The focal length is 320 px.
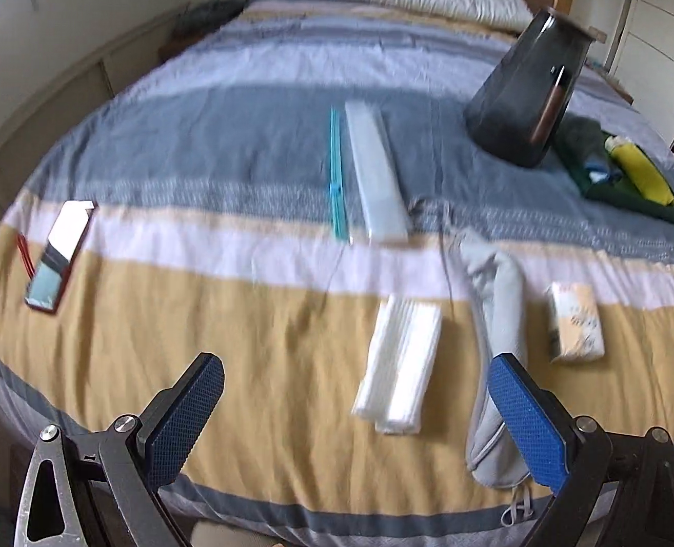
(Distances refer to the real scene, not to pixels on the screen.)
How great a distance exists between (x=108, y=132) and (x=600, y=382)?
32.15 inches

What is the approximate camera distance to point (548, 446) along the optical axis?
59 millimetres

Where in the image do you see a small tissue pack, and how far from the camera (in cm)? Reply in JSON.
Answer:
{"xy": [574, 316], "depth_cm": 21.9}

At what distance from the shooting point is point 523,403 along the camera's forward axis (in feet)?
0.252

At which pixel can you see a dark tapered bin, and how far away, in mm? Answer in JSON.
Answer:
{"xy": [530, 95], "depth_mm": 298}

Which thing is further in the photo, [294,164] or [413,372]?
[294,164]

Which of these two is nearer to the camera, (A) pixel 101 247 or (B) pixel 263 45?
(A) pixel 101 247

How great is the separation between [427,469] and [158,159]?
0.473 meters

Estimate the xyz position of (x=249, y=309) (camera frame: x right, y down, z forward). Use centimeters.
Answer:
(-7.4, 3.1, 25.6)

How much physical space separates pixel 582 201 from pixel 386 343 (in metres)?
0.361

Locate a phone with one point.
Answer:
[60,251]

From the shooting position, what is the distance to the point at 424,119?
1.382 ft

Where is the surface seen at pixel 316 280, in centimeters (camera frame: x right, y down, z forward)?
(-1.8, 0.6, 27.3)

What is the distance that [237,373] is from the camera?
0.744 feet

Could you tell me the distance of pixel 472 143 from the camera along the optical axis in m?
0.391

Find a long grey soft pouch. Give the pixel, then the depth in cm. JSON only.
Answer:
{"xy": [496, 331], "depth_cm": 19.5}

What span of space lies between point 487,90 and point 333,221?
31.8 cm

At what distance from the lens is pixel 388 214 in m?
0.301

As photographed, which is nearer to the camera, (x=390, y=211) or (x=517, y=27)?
(x=390, y=211)

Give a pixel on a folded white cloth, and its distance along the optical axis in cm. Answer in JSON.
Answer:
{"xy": [399, 364], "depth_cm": 21.9}

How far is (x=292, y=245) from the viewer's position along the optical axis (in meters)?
0.292

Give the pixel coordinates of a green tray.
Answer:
(664, 213)

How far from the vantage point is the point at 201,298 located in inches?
10.27
